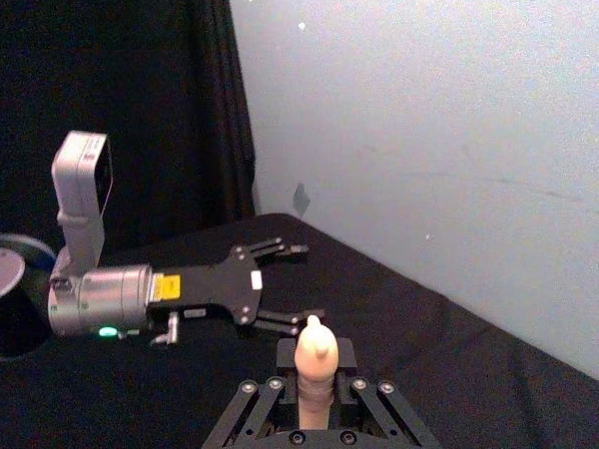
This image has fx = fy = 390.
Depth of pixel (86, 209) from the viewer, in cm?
24.4 cm
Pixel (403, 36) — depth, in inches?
19.2 in
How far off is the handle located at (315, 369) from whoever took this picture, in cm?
13.6 cm
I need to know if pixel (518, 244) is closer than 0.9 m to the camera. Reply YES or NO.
YES
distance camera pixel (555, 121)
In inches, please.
14.4 in
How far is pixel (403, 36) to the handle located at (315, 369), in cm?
47.0 cm
